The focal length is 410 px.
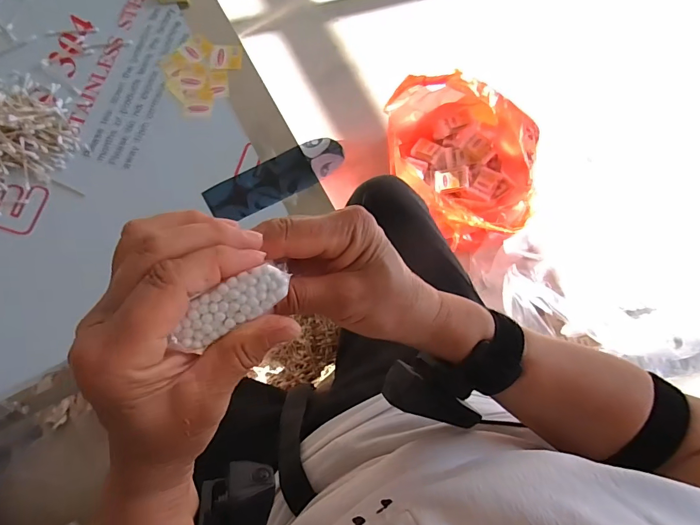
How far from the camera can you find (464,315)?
9.98 inches

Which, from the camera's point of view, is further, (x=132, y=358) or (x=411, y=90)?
(x=411, y=90)

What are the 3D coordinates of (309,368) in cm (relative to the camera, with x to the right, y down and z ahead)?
(-8.4, 22.0, 81.9)

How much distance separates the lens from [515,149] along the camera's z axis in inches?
37.96

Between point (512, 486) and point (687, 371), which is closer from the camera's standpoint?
point (512, 486)

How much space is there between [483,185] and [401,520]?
33.89 inches

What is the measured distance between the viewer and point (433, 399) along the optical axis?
0.281 meters

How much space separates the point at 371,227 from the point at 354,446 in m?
0.185

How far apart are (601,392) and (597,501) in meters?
0.100

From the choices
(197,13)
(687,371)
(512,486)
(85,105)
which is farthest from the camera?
(687,371)

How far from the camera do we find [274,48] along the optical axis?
3.718ft

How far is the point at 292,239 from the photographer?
8.50 inches

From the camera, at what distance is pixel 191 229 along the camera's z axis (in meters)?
0.179

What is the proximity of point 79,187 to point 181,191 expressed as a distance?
0.419 feet

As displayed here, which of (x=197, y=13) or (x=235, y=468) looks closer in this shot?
(x=235, y=468)

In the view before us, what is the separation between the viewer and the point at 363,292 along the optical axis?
0.226 meters

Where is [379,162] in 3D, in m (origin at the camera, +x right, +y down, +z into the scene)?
(0.069, -0.242, 1.019)

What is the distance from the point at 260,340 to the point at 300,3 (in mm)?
1231

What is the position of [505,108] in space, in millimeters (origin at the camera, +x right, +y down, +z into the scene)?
(327, -325, 908)

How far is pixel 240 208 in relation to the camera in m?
0.532

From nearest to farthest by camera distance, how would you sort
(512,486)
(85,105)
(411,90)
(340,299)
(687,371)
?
(512,486), (340,299), (85,105), (687,371), (411,90)

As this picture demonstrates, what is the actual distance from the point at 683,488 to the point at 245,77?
0.613 meters

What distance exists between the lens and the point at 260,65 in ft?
3.635
